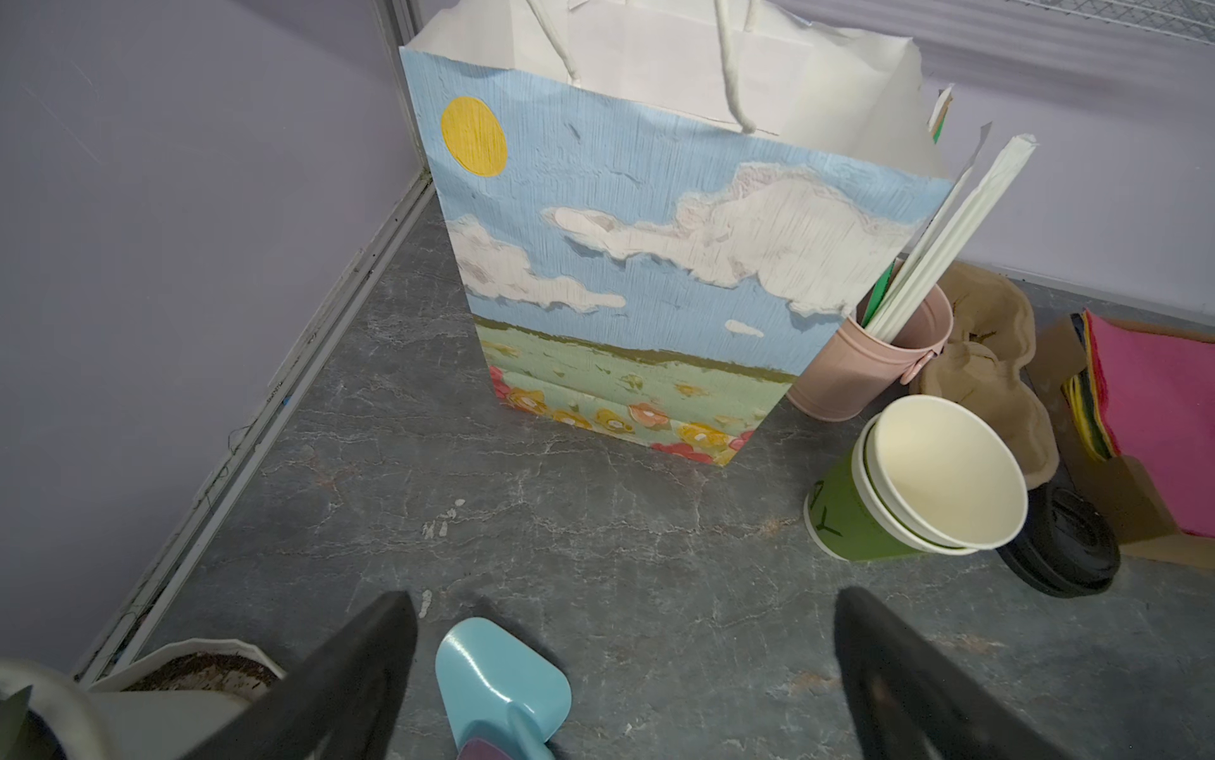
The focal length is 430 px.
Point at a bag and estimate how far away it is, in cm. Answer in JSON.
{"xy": [690, 172], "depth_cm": 16.7}
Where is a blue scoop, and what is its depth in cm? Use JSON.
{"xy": [504, 690], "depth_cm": 27.6}
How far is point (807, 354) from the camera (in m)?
0.232
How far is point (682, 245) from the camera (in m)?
0.195
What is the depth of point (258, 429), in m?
0.404
